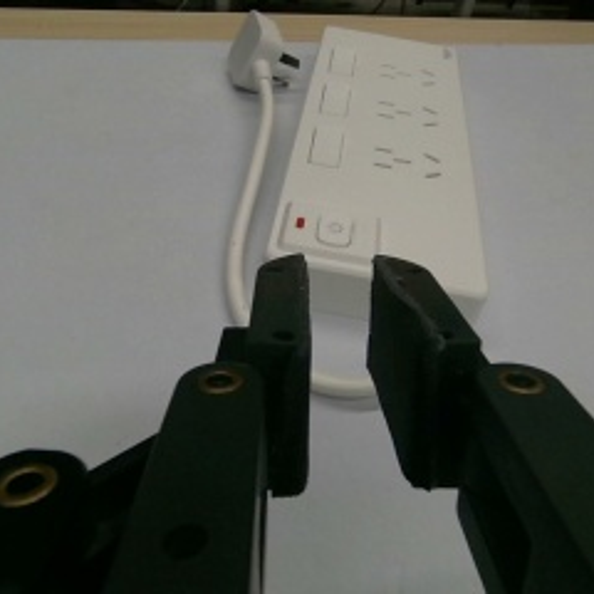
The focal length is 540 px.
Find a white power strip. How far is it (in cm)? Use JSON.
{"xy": [379, 191], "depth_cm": 23.3}
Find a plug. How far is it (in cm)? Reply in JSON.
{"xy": [261, 60], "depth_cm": 30.3}
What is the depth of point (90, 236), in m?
0.229
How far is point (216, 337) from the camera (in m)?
0.202
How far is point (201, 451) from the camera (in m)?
0.061
